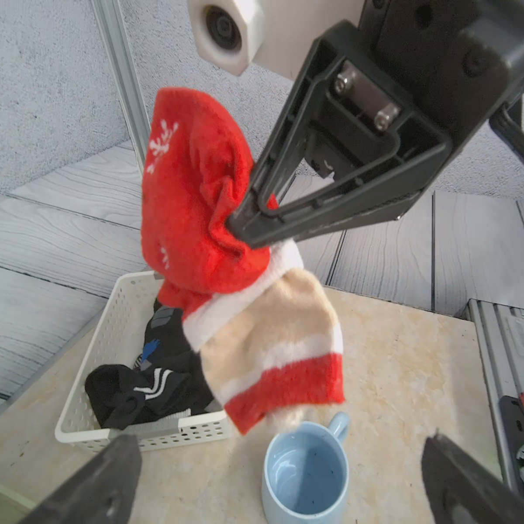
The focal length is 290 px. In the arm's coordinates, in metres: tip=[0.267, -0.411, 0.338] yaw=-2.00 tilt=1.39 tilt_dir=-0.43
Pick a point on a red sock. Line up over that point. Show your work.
Red sock: pixel (192, 204)
Spot straight below the gripper: below the picture
Gap right in the picture ~ -0.029 m
Gap up in the picture ~ 0.061 m
Picture right, in the arm's axes = (cos(yaw), sin(yaw)) = (cos(-2.00), sin(-2.00)) = (-0.416, -0.909)
Picture up, in the arm's axes = (-sin(yaw), cos(yaw)) = (0.909, -0.416)
Move = gap right * picture right + gap up * picture up = -0.029 * (-0.416, -0.909) + 0.061 * (0.909, -0.416) = (0.068, 0.001) m
Target = tip + move = (0.267, -0.411) + (0.068, 0.001) = (0.335, -0.410) m
Distance to move = sqrt(0.068**2 + 0.001**2) = 0.068 m
Already lined up (within 0.02 m)? 0.068 >= 0.02, so no
